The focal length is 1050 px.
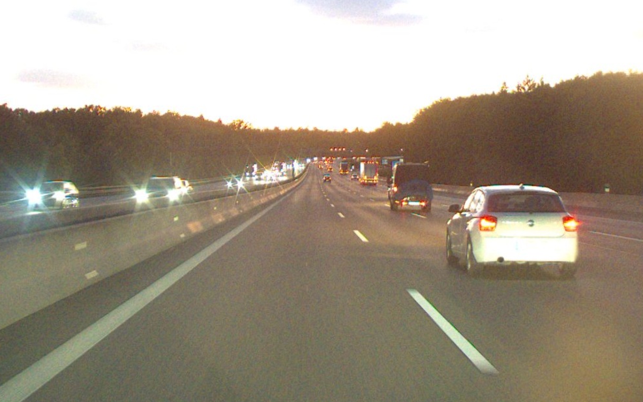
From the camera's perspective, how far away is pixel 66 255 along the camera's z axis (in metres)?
14.2

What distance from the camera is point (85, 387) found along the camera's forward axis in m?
7.62

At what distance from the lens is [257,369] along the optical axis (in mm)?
8466

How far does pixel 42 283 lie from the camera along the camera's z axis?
41.4 feet

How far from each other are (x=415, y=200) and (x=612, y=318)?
40177mm

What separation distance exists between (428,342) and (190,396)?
3.05 meters

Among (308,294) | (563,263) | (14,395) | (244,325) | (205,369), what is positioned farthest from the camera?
(563,263)

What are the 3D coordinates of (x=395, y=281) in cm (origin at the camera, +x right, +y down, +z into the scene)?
(108, 112, 1535)

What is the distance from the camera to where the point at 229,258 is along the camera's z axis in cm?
1936

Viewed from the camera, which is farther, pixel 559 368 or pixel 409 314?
pixel 409 314

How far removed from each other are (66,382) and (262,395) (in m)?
1.50

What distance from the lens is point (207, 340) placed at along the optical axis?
978cm

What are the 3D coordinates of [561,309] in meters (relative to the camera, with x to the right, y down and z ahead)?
(2.81, 1.20, 12.33)

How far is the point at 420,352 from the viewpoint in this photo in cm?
920

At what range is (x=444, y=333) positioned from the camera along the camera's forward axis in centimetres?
1031

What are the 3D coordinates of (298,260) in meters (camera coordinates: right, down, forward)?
(-0.42, 1.04, 19.29)

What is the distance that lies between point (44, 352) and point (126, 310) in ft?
9.06

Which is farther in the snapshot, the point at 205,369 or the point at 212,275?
the point at 212,275

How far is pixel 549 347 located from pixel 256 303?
4.25 metres

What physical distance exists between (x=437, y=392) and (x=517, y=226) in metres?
7.94

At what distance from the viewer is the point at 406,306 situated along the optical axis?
12454 millimetres

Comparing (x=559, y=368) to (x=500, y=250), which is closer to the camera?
(x=559, y=368)

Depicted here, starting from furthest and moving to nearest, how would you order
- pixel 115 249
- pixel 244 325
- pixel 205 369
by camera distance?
pixel 115 249 > pixel 244 325 > pixel 205 369
